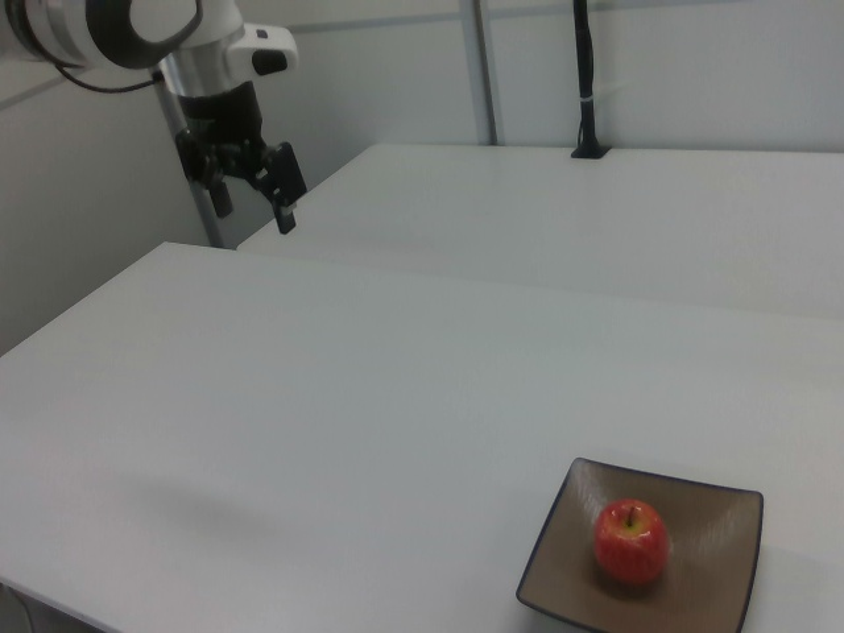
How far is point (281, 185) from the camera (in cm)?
82.3
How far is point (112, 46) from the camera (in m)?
0.64
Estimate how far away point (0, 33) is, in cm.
67.4
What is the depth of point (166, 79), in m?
0.77
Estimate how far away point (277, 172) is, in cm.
81.3
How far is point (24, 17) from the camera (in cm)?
66.1
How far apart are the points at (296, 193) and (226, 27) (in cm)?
17.6
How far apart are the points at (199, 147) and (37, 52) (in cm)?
20.4
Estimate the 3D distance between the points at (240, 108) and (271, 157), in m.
0.06
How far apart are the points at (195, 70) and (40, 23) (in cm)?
13.6
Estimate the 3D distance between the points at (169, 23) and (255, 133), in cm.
16.4
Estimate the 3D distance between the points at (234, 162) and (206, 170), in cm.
5.3
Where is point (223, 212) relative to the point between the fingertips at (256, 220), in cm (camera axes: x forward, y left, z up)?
1.3, 4.1, 1.1
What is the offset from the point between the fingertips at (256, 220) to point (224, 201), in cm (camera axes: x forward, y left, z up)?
1.1, 3.8, 2.4
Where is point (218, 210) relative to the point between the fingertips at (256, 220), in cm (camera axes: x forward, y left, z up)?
0.6, 4.5, 1.3
